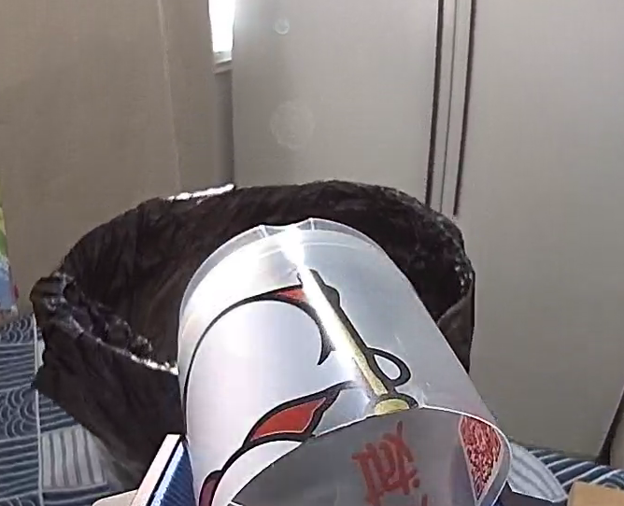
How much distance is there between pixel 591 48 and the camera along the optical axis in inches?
36.82

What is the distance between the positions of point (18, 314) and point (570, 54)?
100.1 centimetres

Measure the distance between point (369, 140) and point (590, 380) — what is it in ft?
2.448

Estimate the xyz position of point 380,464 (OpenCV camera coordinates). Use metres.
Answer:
(0.010, 0.030, 0.078)

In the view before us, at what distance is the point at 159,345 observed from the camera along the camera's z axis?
0.420 meters

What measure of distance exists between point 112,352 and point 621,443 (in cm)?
130.0

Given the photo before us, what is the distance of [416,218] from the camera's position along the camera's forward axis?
38.3 cm

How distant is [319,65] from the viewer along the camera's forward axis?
1.178 meters

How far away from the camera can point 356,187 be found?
41.2cm

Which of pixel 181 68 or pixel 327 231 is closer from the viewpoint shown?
pixel 327 231

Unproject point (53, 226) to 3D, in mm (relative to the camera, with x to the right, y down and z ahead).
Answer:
(-315, -37, 653)

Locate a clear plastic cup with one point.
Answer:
[319, 414]

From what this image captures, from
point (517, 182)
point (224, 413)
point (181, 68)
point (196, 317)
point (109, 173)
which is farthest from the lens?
point (517, 182)

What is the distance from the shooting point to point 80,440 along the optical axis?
0.436 meters

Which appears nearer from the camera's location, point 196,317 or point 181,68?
point 196,317

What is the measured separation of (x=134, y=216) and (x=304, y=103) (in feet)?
2.954

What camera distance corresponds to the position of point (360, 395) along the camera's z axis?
8.0 cm

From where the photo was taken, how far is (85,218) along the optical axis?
2.314ft
